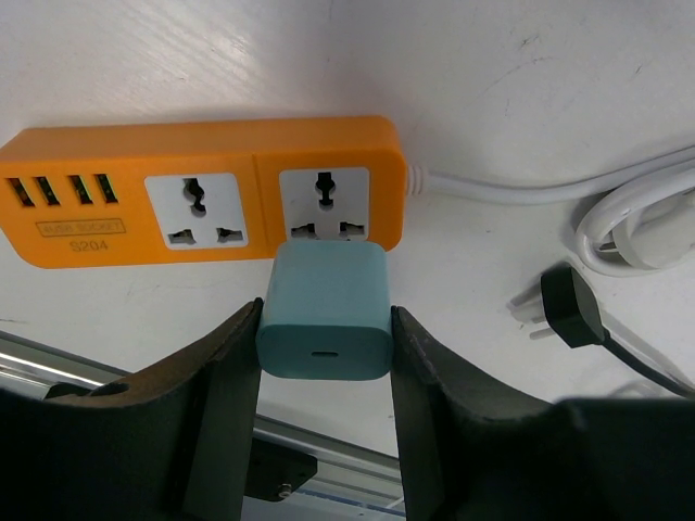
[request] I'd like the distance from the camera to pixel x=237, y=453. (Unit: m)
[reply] 0.107 m.
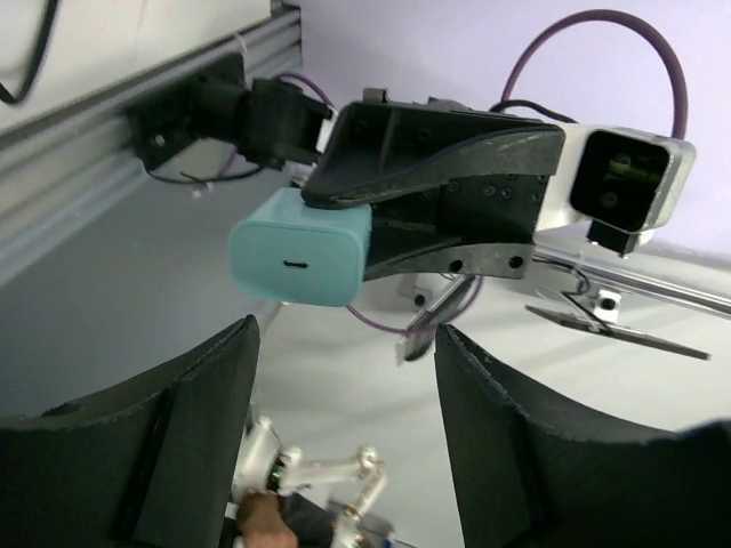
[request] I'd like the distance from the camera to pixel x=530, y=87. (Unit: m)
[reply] 0.642 m.
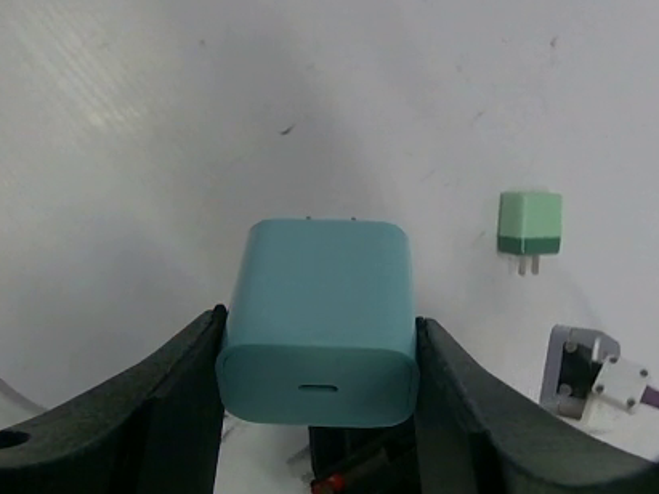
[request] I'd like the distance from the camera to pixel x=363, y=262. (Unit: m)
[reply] 0.142 m.
